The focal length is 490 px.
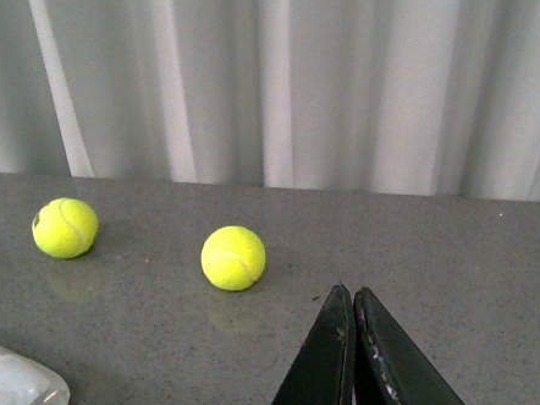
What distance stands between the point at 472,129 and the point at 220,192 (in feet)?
1.215

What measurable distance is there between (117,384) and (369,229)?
1.122ft

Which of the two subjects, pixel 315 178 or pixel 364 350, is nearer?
pixel 364 350

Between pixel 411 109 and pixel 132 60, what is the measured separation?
0.387 meters

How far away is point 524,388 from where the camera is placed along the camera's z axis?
1.340 feet

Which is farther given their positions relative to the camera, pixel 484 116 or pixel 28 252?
pixel 484 116

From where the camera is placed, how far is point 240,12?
0.611 m

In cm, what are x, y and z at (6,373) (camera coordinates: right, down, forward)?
(-18.8, 12.2, 36.1)

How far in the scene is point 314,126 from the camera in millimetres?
664

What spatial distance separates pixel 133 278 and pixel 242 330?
0.484 feet

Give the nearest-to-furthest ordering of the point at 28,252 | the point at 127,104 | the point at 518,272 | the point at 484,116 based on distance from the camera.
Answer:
the point at 518,272 < the point at 28,252 < the point at 484,116 < the point at 127,104

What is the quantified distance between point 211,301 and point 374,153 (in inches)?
13.01

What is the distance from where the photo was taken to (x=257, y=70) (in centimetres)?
64.3

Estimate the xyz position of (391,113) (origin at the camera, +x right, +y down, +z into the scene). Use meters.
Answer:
(0.166, -0.121, 0.650)

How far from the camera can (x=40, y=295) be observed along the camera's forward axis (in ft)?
1.731

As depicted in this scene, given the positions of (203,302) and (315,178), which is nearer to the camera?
(203,302)

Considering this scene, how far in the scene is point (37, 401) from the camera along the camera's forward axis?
1.163 ft

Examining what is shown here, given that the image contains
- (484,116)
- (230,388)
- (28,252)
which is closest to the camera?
(230,388)

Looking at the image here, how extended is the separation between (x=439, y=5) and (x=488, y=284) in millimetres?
329

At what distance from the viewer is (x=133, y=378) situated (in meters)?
0.432

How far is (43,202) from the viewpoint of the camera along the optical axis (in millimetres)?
684

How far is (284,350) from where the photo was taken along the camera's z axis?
452 millimetres

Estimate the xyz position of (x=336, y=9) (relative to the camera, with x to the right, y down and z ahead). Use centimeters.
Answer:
(8.2, -23.7, 58.6)
